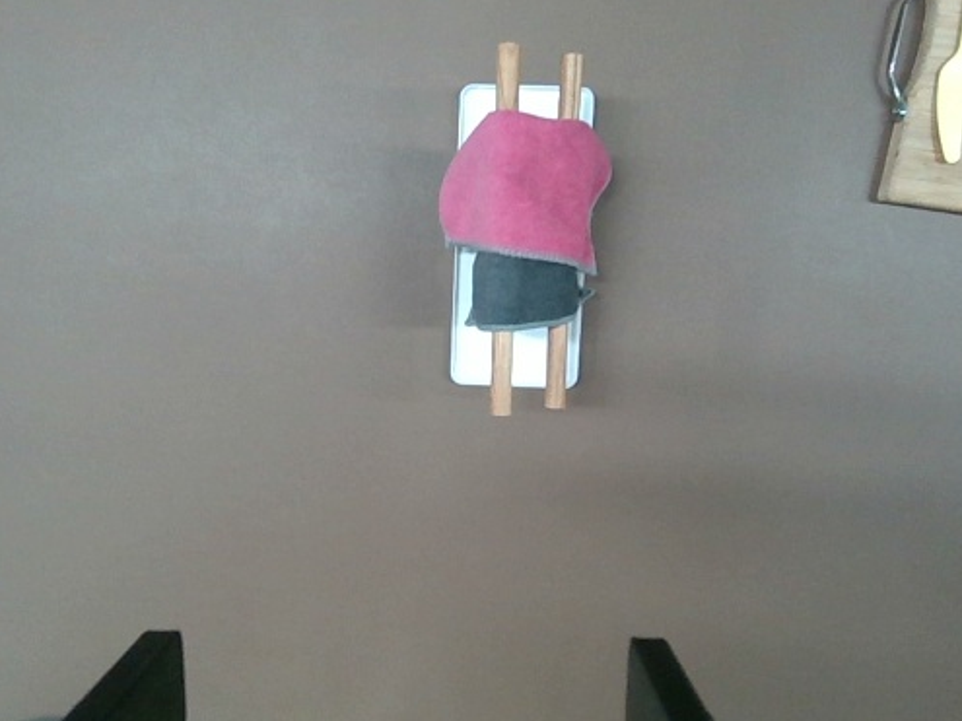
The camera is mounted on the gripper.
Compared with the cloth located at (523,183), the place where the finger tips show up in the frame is lower.
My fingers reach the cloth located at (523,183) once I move 5.4 centimeters right, 16.7 centimeters up and 33.7 centimeters forward.
